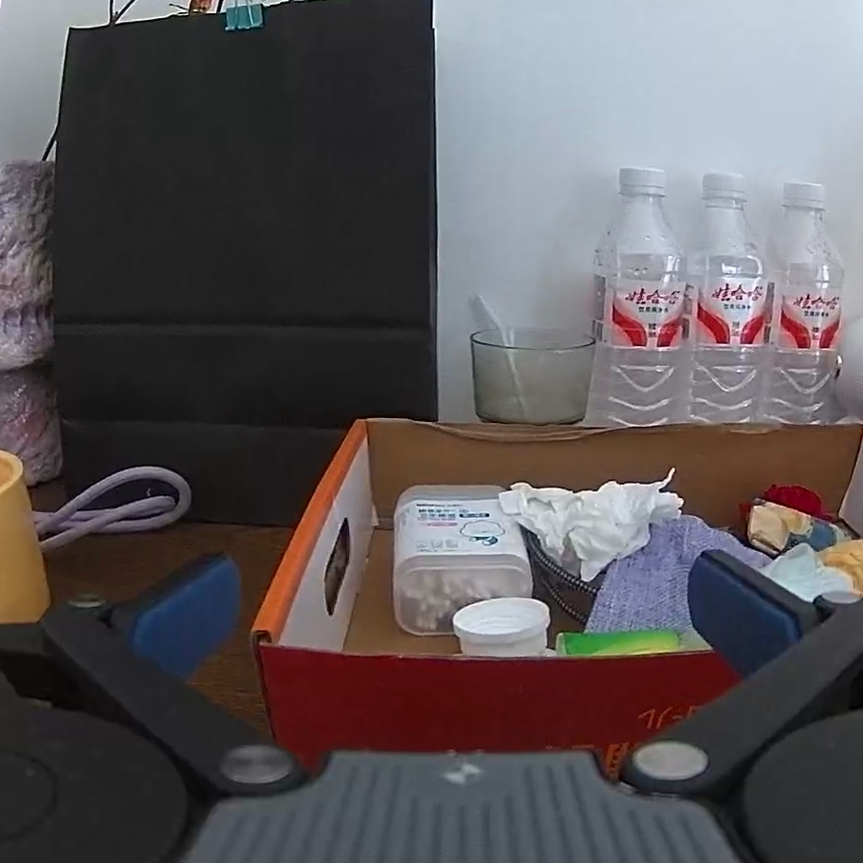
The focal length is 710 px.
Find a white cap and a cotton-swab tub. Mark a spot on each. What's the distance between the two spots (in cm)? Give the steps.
White cap: pixel (500, 622), depth ≈ 28.8 cm
Cotton-swab tub: pixel (459, 555), depth ≈ 31.6 cm
Offset in the image plane ≈ 2.9 cm
Depth offset = 31.6 − 28.8 = 2.8 cm
Total distance = √(offset in the image plane² + depth offset²) = √(2.9² + 2.8²) = 4.0 cm
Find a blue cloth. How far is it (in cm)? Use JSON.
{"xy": [646, 583], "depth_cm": 30.9}
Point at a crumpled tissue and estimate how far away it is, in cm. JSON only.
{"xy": [597, 511], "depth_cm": 32.8}
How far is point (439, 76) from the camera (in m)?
0.485
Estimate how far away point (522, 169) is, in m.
0.501
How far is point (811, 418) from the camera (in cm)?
48.9
